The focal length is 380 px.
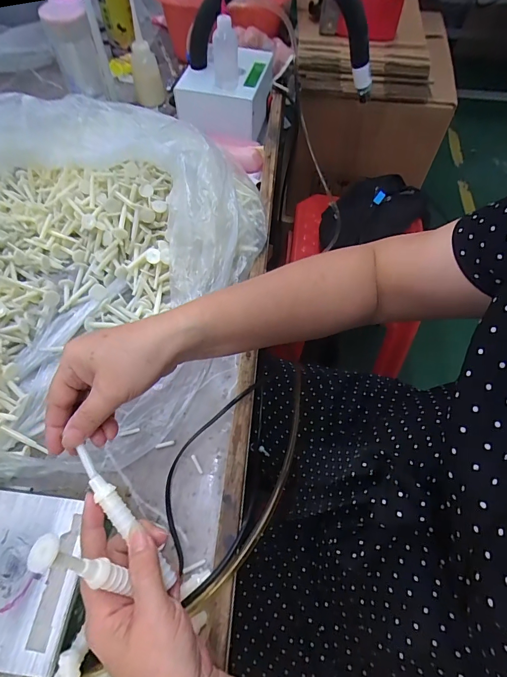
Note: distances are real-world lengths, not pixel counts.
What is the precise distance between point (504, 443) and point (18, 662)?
367 mm

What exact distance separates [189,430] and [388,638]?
0.828 feet

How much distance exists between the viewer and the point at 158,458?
410 millimetres

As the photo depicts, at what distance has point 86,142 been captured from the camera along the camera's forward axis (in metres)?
0.507

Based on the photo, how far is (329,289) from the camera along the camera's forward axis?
34.0cm

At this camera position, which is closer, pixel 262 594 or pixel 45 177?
pixel 262 594

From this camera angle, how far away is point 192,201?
0.438m

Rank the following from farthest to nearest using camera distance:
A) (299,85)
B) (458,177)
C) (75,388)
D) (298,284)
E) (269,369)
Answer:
(458,177) > (299,85) > (269,369) > (298,284) > (75,388)

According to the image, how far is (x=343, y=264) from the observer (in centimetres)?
35.1

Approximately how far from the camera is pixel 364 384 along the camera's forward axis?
519 mm

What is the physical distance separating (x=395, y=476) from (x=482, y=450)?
0.091 meters

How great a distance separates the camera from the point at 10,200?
0.585m

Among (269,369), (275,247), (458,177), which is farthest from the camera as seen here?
(458,177)

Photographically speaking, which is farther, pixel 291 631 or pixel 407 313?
pixel 291 631

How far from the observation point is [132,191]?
0.511 metres

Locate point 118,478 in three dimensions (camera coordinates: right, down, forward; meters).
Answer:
(-0.140, 0.145, 0.394)

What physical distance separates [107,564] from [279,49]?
34.80 inches

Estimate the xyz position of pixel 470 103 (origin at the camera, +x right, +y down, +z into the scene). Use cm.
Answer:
(90.4, -97.7, 158.8)

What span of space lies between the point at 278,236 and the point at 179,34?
19.10 inches

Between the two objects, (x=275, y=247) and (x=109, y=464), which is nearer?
(x=109, y=464)

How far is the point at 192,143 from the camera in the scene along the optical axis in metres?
0.450

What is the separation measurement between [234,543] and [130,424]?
169mm

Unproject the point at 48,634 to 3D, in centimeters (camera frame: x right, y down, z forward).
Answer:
(-15.7, 22.8, 29.3)
